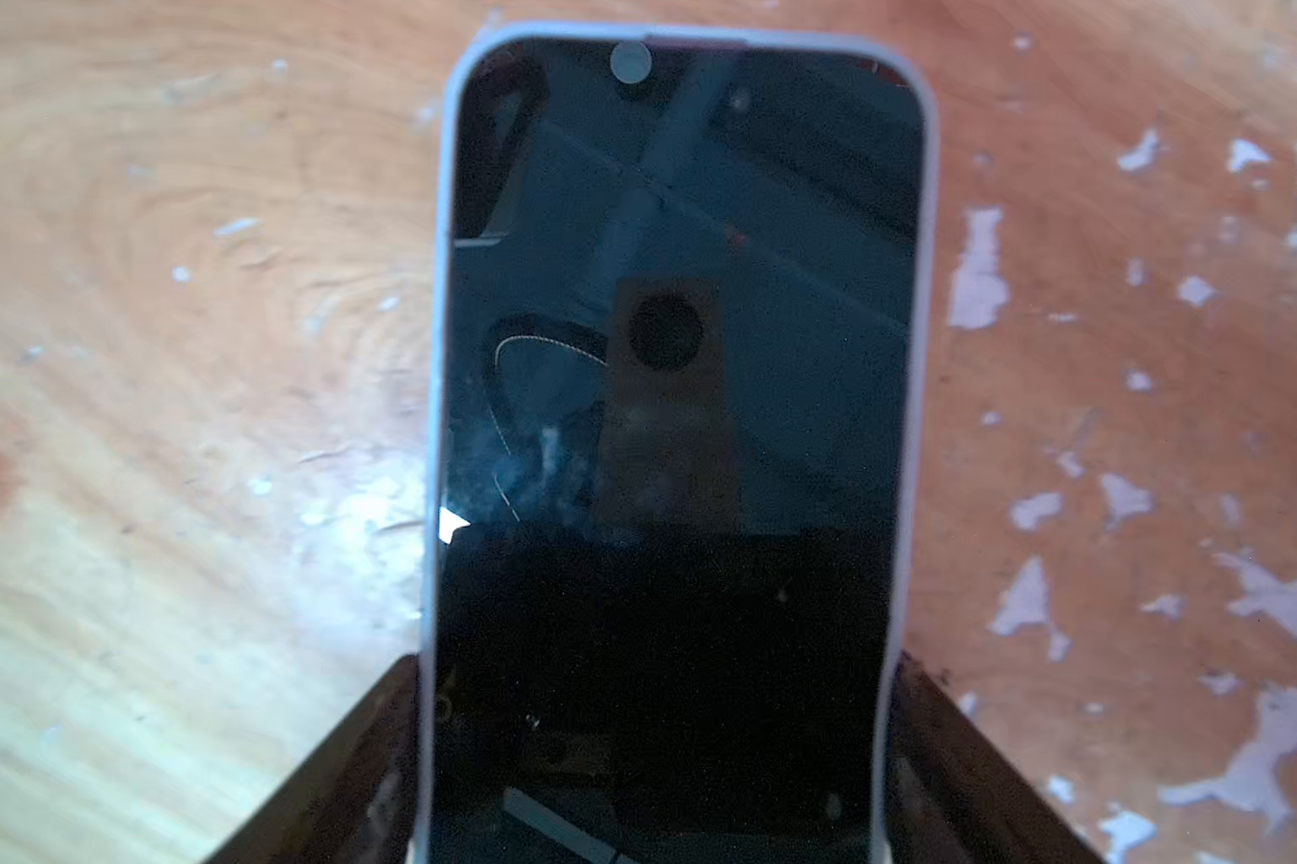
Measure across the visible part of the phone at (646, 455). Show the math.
True span ≈ 7.5 cm
Opposite edges: (431, 447), (916, 467)
Apparent span = √((916 - 431)² + (467 - 447)²) = 485 px
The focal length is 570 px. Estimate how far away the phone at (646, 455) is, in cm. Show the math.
Depth = focal length × true span / apparent span = 570 × 7.5 / 485 = 8.8 cm
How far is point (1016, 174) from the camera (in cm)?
9.6
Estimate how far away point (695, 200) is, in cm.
8.7
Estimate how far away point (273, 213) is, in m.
0.095
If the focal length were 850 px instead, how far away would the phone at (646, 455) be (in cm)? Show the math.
Depth = focal length × true span / apparent span = 850 × 7.5 / 485 = 13.1 cm
